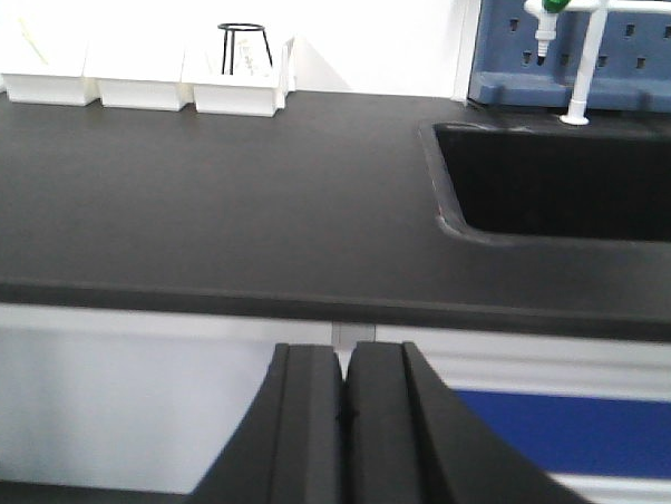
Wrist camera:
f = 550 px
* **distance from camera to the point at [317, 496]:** 3.1 inches.
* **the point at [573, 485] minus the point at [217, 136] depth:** -9.4 inches.
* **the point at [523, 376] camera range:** 19.9 inches.
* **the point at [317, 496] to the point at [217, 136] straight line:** 30.7 inches.
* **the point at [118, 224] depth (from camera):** 21.7 inches.
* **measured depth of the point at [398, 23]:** 41.0 inches.
